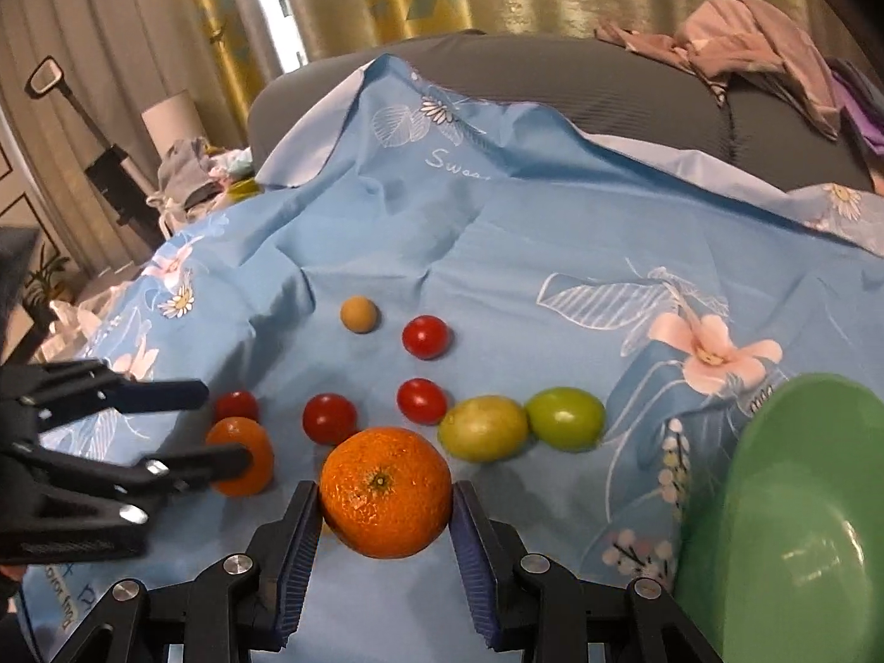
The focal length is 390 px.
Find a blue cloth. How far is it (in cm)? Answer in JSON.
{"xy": [569, 263], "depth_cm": 27.8}
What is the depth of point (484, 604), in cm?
7.3
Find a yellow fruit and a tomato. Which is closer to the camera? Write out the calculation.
Yellow fruit: pixel (357, 311), depth ~ 27.9 cm
Tomato: pixel (421, 400), depth ~ 21.4 cm
Compare the depths: 21.4 < 27.9
Closer: tomato
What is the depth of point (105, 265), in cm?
172.9
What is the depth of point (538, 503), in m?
0.18
